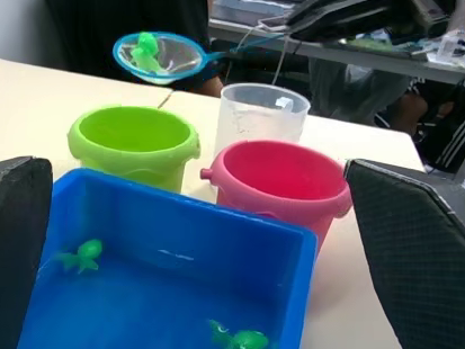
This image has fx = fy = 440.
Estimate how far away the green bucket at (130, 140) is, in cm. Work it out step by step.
True span ≈ 10.8 cm
Opposite edges: (73, 124), (192, 158)
Span in pixels = √((192 − 73)² + (158 − 124)²) = 124 px
Depth = focal length × true span ÷ span in pixels = 440 × 10.8 ÷ 124 = 38.3 cm
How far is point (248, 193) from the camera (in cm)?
31.8
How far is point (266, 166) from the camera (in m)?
0.40
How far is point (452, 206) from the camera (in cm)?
6.8
